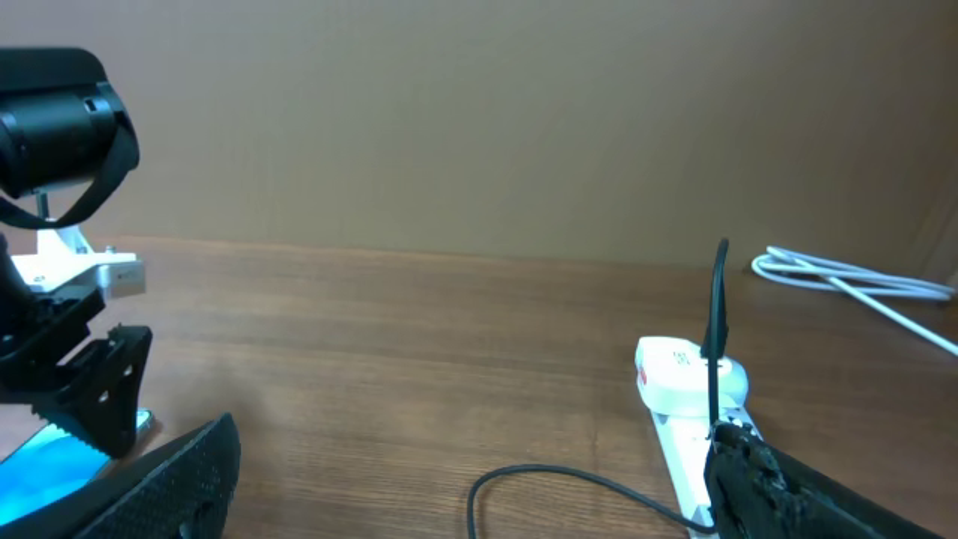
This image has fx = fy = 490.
1. Move the jaws to point at the phone: how far each way?
27.1 centimetres to the left and 17.2 centimetres down, then it's aligned.
2. how far ahead of the gripper tips is the phone along its axis
15.6 centimetres more.
